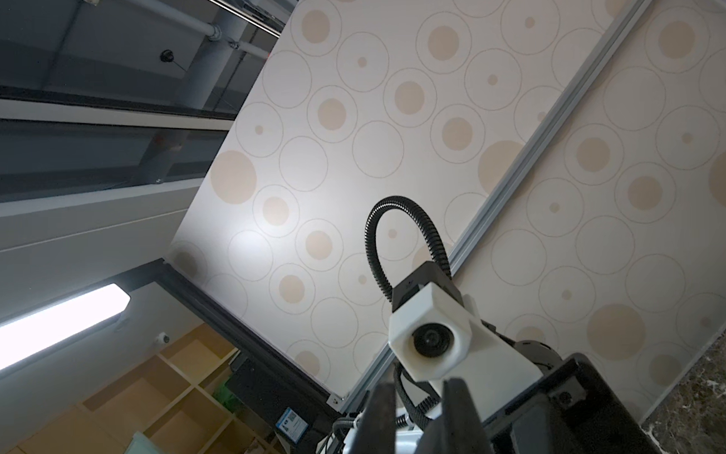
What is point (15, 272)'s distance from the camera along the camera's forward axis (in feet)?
7.256

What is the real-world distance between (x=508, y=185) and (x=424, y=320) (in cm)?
54.3

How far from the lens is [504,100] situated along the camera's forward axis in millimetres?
640

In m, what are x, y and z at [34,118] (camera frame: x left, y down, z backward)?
(1.266, -0.413, -1.662)

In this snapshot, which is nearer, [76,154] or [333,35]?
[333,35]

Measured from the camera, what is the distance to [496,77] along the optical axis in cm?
63.6

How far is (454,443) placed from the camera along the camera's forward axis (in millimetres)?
75

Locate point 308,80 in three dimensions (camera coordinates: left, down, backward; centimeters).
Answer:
(10.4, -27.3, -74.2)

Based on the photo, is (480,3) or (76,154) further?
(76,154)

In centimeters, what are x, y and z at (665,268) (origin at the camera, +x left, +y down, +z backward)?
(-54.8, 7.2, -60.9)

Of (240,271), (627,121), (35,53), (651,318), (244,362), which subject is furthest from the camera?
(35,53)

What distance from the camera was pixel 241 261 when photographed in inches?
33.83

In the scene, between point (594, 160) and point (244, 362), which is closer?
point (594, 160)

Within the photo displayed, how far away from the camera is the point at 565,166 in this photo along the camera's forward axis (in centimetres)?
62.8

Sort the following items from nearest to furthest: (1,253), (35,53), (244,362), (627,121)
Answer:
(627,121) < (244,362) < (1,253) < (35,53)

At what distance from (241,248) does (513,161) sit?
1.916ft

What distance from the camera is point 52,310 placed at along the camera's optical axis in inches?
26.77

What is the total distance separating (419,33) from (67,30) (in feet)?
8.647

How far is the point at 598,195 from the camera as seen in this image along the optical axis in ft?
2.035

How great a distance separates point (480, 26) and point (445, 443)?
699 mm

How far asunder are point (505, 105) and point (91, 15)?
2.802m

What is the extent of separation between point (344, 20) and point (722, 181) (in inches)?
29.00

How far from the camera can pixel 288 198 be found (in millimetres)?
801
